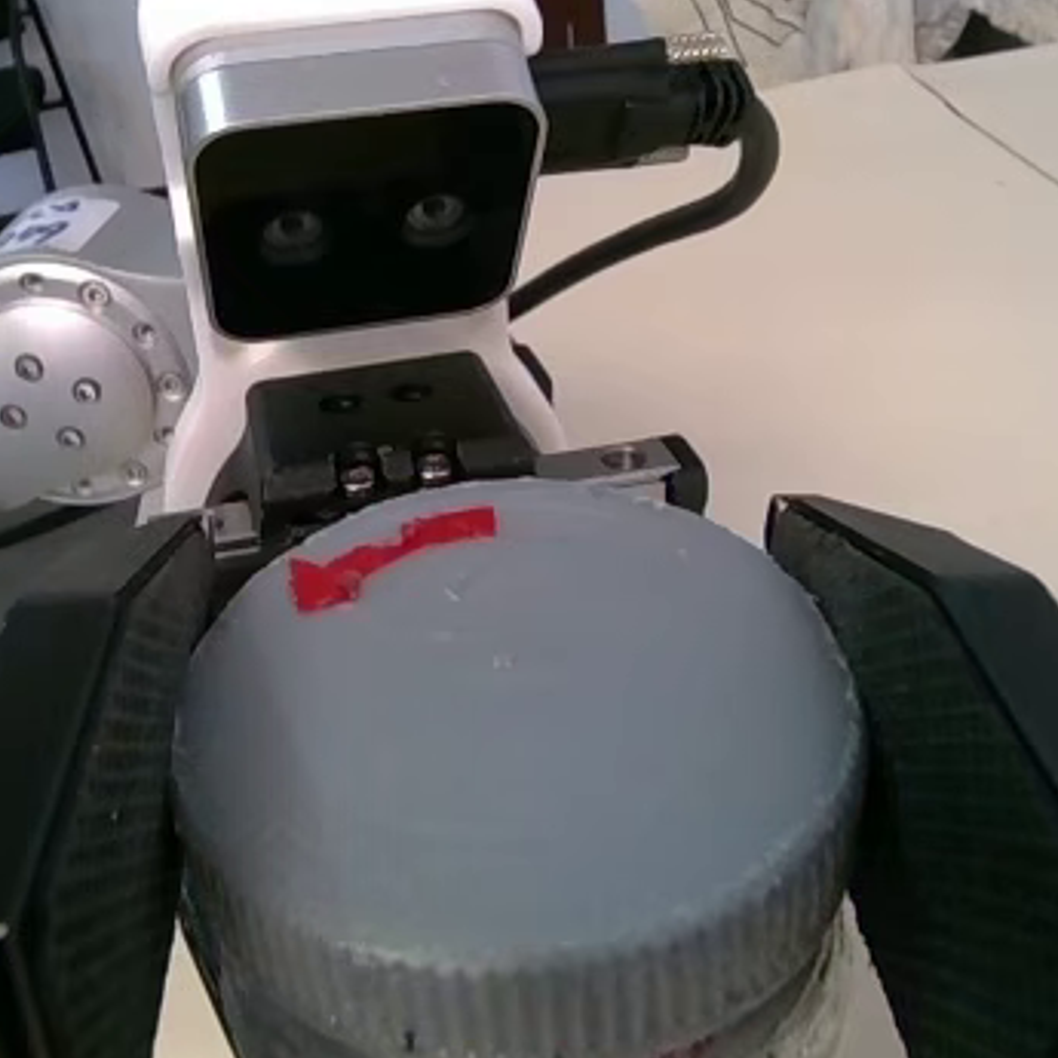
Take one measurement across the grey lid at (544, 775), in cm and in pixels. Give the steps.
Physical span ≈ 4.3 cm
Edge pixels: (179, 775), (860, 775)
Apparent span = 860 - 179 = 681 px
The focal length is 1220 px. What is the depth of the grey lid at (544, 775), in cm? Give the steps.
Depth = focal length × physical span / apparent span = 1220 × 4.3 / 681 = 7.7 cm
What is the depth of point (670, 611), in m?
0.084
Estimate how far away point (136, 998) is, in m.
0.074
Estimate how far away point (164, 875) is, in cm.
8.1
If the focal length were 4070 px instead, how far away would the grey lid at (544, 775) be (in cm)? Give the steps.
Depth = focal length × physical span / apparent span = 4070 × 4.3 / 681 = 25.7 cm
